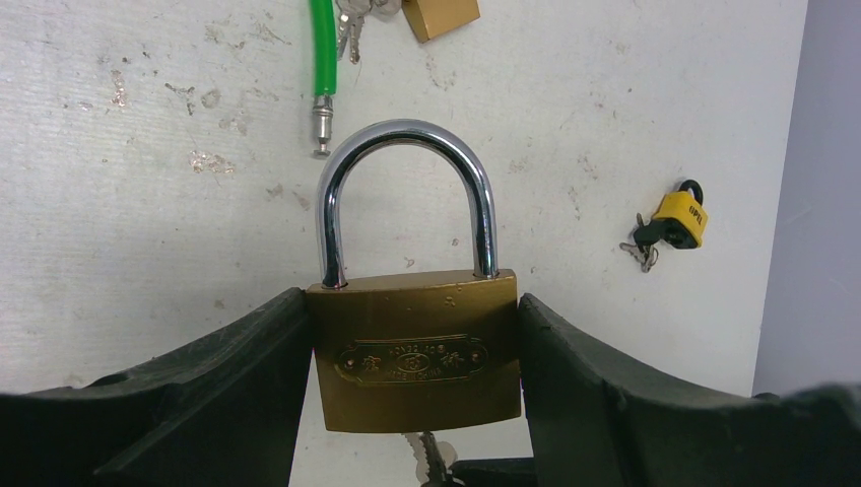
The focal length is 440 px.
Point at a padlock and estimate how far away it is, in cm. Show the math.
Pixel: (413, 330)
Edges: (394, 121), (424, 430)
Apparent span = sqrt((424 - 394)**2 + (430 - 121)**2) = 310 px
Physical span ~ 9.5 cm
Depth = focal length * physical span / apparent span = 440 * 9.5 / 310 = 13.5 cm
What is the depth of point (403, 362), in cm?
13.3
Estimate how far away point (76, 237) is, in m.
0.20
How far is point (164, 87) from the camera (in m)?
0.21
